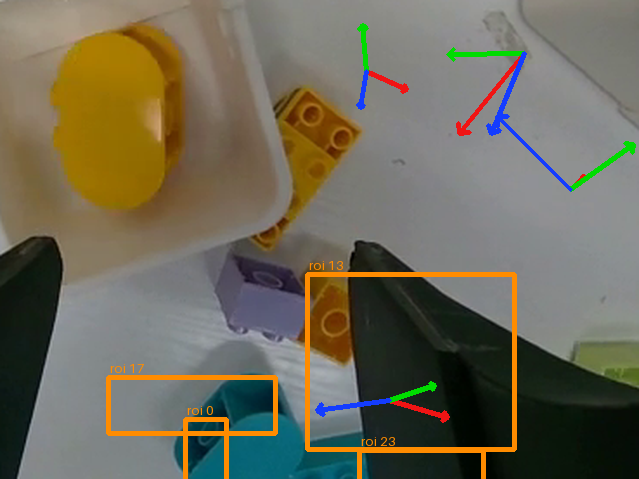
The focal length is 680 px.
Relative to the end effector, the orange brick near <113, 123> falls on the left.
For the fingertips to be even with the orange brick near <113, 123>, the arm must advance 8.6 cm.
